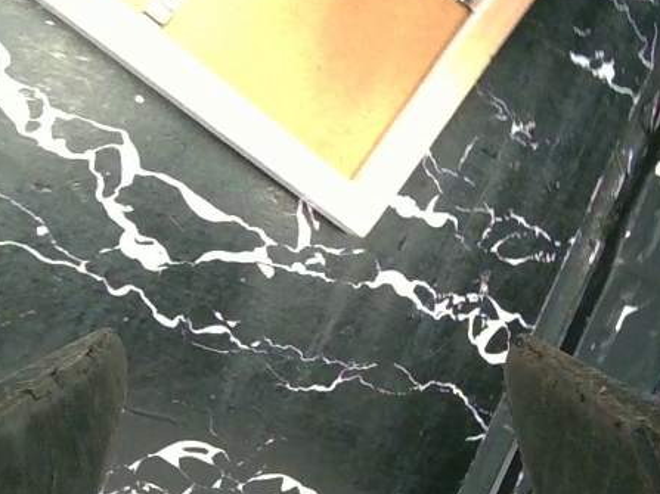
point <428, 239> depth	0.29 m
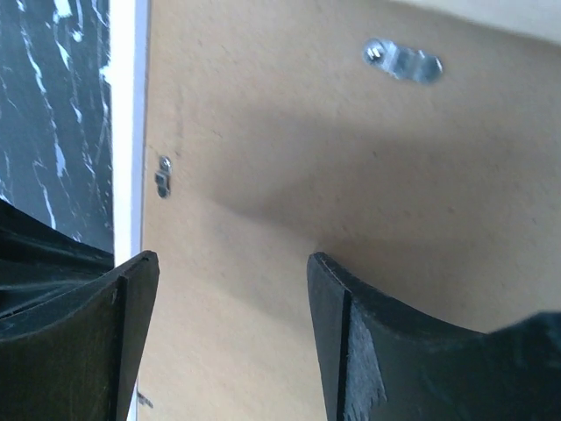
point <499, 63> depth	0.10 m
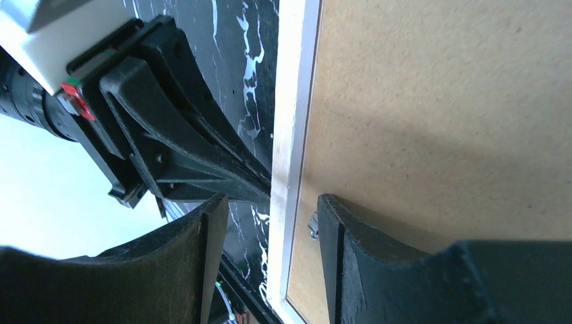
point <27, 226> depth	0.51 m
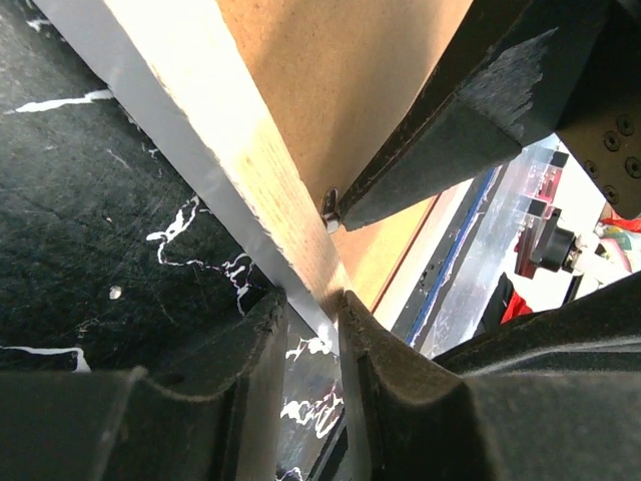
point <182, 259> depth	0.11 m
